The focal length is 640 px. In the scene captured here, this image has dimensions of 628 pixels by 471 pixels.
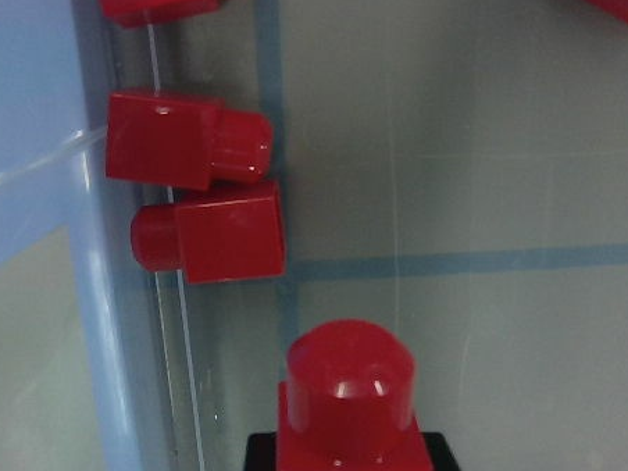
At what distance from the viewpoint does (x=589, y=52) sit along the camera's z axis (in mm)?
249

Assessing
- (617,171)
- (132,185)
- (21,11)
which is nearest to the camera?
(21,11)

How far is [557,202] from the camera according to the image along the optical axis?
0.873 ft

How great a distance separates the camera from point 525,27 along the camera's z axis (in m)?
0.245

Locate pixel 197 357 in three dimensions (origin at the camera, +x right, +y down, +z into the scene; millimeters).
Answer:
(-51, 53, 279)

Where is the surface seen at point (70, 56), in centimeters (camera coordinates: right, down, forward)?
(-8.1, -6.0, 21.2)

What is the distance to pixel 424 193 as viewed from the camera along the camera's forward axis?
0.262 meters

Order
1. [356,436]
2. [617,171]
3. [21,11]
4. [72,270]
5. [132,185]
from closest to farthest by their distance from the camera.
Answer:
1. [356,436]
2. [21,11]
3. [72,270]
4. [132,185]
5. [617,171]

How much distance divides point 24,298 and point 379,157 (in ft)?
0.461

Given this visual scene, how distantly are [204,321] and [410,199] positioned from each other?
10.1cm

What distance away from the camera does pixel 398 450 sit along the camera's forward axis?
5.25 inches

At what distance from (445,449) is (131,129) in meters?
0.141

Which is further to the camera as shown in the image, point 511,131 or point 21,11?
point 511,131

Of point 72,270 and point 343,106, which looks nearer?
point 72,270

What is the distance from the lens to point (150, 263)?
0.231 meters

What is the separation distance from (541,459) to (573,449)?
15mm

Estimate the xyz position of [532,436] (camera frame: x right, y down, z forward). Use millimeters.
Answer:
(101, 94, 300)

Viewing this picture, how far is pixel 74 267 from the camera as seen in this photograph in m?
0.216

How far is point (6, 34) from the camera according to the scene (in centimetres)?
17.6

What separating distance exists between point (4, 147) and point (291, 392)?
0.105m

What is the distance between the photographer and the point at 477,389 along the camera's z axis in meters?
0.291

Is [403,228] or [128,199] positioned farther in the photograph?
[403,228]

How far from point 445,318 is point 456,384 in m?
0.033
